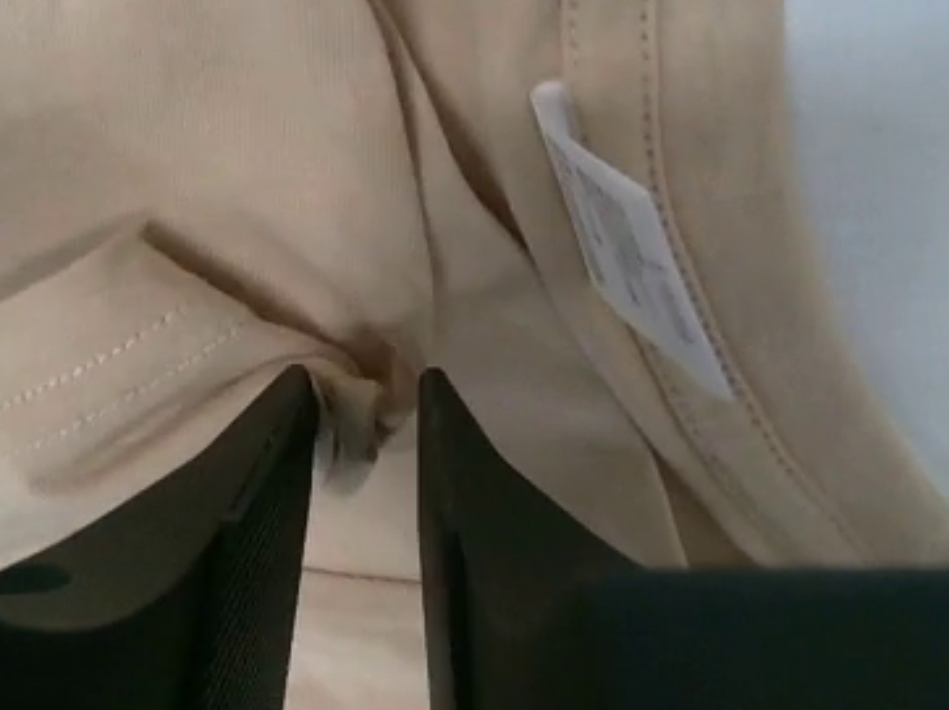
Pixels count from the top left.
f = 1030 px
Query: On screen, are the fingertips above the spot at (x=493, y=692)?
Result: yes
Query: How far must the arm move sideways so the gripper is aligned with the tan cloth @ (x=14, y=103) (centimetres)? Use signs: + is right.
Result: -4.9
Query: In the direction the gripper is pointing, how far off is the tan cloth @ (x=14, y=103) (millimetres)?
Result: 27
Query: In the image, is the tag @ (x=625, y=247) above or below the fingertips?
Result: above
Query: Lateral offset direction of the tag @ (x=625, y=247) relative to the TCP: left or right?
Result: right
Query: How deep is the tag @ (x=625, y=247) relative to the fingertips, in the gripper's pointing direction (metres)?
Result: 0.005
